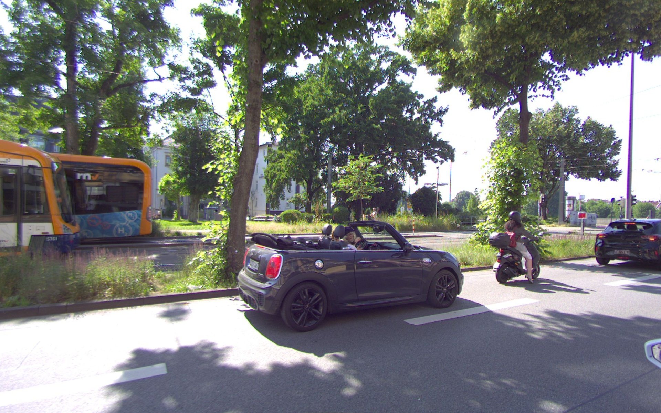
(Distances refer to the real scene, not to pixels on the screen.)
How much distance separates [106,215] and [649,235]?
59.3 feet

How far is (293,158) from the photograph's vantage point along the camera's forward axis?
3451 cm

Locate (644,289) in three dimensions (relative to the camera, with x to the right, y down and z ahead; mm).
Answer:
(6200, 1537, 6754)

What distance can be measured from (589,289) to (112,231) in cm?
1511

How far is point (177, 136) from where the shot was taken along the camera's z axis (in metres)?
41.8

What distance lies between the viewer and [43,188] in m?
11.1

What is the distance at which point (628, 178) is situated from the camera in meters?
16.0

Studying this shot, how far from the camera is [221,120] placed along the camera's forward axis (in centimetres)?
696

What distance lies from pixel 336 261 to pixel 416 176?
41.6 metres

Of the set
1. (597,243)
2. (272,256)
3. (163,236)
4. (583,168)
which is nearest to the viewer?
(272,256)

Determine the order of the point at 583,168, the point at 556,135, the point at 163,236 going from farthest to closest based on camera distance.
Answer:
the point at 583,168 → the point at 556,135 → the point at 163,236

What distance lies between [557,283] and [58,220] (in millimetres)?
12875

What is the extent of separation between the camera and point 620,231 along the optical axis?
10.1 meters

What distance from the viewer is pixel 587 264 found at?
1022 centimetres

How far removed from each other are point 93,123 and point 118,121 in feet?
4.15

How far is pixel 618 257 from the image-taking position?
38.2ft

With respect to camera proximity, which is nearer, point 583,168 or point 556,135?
point 556,135

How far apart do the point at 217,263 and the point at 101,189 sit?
9118 millimetres

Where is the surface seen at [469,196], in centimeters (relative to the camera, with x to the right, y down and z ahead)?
(3131, -271, 7805)

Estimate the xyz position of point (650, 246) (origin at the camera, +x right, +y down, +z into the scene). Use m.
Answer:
(9.01, 1.02, 9.62)

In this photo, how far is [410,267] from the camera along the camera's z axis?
5143mm

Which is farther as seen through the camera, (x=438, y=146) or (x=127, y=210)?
(x=438, y=146)
